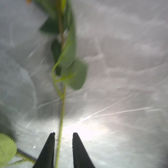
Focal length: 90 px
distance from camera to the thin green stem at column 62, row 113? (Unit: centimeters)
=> 12.3
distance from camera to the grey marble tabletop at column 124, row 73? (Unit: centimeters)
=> 13.8
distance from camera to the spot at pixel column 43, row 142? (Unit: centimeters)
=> 12.0
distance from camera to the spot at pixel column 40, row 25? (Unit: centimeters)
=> 10.7
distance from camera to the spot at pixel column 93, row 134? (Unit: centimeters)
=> 13.6
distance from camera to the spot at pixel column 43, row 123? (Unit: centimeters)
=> 11.8
